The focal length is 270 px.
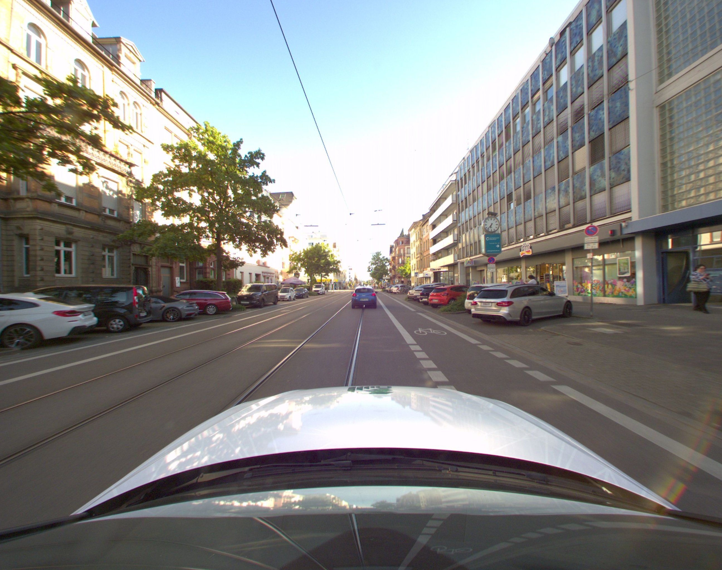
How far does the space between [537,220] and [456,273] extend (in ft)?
67.0

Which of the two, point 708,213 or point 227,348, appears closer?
point 227,348

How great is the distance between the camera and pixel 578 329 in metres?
7.98

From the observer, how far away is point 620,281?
13962 millimetres

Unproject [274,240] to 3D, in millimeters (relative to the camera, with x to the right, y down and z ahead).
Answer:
(-6743, -3136, 19923)

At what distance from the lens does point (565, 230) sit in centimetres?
1680

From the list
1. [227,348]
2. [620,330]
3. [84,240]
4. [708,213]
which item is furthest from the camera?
[84,240]

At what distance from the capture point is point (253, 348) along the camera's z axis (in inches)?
270

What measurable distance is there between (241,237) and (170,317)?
6983mm

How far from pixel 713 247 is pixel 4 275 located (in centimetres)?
3309

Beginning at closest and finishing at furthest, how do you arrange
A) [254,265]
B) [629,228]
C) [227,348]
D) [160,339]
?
1. [227,348]
2. [160,339]
3. [629,228]
4. [254,265]

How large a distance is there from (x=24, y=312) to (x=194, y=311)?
6.45 meters

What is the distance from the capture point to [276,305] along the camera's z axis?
24023 mm

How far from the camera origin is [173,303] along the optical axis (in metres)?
13.5

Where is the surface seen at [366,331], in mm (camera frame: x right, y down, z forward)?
(31, 1568, 8851)

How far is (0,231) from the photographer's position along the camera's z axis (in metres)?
12.9

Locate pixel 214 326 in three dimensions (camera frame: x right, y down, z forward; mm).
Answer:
(-6326, 1782, 11302)

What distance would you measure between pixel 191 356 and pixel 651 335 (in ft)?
37.1

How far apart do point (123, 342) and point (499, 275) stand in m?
28.4

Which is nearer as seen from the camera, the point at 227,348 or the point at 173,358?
the point at 173,358

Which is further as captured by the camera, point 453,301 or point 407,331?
point 453,301

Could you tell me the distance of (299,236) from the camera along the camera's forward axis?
59.0m

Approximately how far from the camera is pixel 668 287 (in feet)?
39.8
